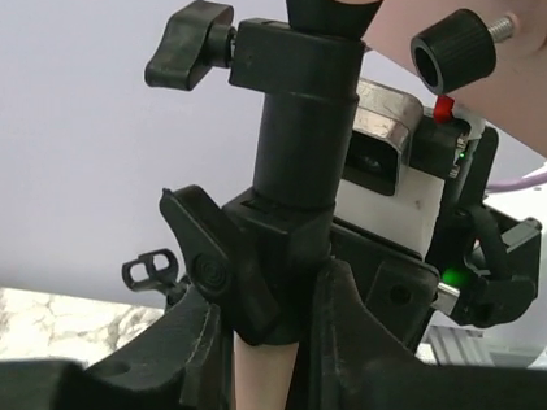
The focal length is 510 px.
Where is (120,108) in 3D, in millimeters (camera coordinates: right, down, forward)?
(-215, -136, 729)

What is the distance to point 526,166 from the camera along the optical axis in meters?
0.683

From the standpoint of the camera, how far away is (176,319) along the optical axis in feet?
0.316

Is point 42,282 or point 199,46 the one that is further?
point 42,282

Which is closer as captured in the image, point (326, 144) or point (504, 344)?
point (326, 144)

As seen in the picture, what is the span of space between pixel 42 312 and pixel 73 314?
4.5cm

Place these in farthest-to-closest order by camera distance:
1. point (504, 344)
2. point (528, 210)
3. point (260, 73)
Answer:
1. point (504, 344)
2. point (528, 210)
3. point (260, 73)

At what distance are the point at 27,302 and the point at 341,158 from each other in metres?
0.784

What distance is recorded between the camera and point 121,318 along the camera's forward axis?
0.776 metres

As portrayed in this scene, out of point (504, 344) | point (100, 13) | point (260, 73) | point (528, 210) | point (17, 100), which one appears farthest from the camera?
point (504, 344)

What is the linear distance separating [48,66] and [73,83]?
0.038 meters

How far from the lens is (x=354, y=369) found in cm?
7.1

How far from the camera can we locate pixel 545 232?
1.050ft

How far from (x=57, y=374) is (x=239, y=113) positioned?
0.693 meters

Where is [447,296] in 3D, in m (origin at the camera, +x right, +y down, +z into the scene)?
(0.100, 0.052, 0.285)

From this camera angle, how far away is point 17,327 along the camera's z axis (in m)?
0.731

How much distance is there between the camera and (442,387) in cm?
3.3

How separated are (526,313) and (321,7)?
0.848 metres

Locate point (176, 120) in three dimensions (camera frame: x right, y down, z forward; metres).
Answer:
(-0.137, -0.120, 0.729)

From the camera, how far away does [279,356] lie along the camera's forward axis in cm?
13.3

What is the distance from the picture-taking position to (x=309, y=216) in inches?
4.73

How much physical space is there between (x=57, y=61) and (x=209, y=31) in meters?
0.678

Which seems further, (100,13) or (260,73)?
(100,13)
